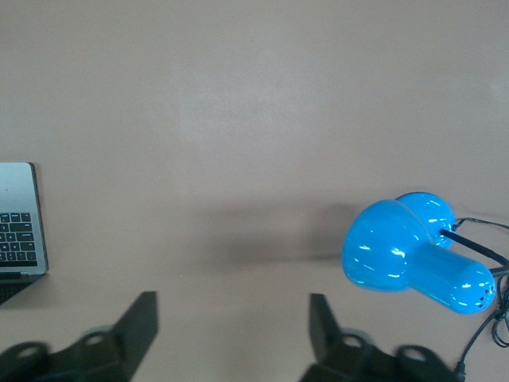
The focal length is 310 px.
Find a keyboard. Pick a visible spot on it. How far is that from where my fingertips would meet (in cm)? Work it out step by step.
Where the fingertips would meet: at (236, 304), depth ≈ 16.4 cm
Keyboard: at (17, 234), depth ≈ 56.2 cm
Forward = object depth - fingertip depth = 56.2 - 16.4 = 39.8 cm
Right of the fingertips ≈ -43.1 cm
Down from the fingertips ≈ 1.8 cm
Distance = √(forward² + right² + down²) = √(39.8² + (-43.1)² + 1.8²) = 58.7 cm
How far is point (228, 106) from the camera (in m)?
0.536
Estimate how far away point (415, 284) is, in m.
0.315
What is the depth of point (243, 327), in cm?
60.1
